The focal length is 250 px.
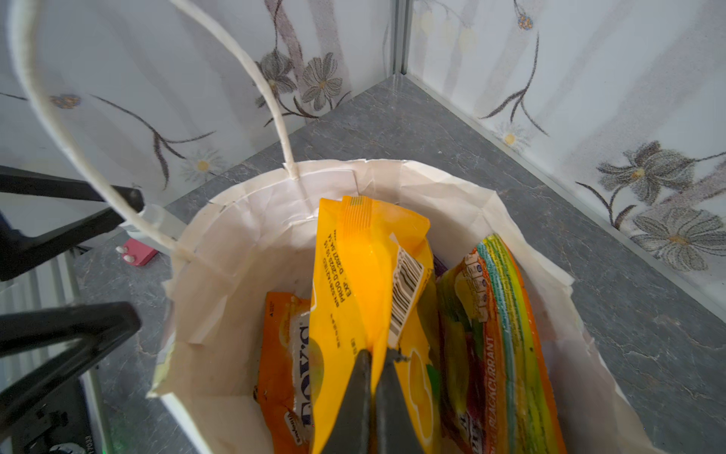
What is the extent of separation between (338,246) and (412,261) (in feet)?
0.13

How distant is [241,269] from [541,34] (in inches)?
19.64

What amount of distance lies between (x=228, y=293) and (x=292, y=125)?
18.45 inches

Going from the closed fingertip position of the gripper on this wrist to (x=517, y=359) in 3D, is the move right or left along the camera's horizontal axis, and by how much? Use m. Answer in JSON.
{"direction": "right", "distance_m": 0.076}

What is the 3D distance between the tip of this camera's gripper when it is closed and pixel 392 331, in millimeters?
14

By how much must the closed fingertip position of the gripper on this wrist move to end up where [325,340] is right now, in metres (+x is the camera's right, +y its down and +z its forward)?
(-0.022, 0.006, 0.031)

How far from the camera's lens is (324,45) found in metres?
0.50

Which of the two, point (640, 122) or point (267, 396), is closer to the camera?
point (267, 396)

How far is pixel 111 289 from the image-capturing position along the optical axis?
0.39 metres

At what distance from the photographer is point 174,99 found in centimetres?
39.9

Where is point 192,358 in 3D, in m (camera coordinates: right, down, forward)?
(-0.095, 0.069, 0.135)

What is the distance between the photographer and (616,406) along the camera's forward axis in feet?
0.37

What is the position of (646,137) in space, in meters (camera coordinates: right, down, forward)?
(0.378, -0.104, 0.355)

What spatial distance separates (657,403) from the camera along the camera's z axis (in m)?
0.31

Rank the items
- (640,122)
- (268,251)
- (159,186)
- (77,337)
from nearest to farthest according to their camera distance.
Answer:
(77,337) → (268,251) → (640,122) → (159,186)

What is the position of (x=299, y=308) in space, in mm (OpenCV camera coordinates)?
(-66, 76, 231)

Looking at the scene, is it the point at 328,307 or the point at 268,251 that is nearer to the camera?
the point at 328,307

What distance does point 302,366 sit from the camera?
0.21 metres

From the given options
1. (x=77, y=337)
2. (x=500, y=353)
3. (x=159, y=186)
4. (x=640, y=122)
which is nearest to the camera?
(x=77, y=337)

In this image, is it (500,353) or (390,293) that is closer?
(390,293)

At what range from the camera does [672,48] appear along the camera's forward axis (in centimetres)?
29.6

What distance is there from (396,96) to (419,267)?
1.724 feet

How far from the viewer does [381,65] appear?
61.8 cm

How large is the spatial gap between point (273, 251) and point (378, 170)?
10.1 cm

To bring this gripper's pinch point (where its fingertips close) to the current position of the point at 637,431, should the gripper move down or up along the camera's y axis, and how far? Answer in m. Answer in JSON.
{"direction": "down", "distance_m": 0.031}

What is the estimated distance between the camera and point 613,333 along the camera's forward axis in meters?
0.35

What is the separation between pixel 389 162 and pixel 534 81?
1.323 feet
